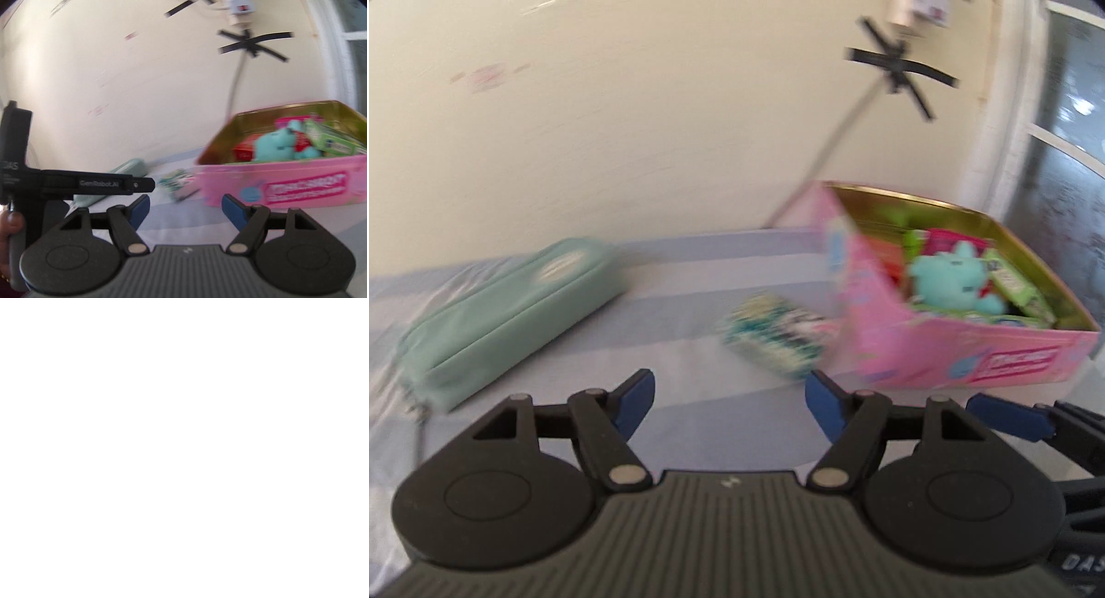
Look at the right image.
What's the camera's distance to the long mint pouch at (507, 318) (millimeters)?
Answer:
207 mm.
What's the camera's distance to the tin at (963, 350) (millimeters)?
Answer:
215 mm.
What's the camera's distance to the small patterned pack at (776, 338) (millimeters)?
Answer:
244 mm.
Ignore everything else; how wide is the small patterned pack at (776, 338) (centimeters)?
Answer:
7.6 cm.
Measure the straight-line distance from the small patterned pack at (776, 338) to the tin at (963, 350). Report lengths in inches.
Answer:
5.9 in.
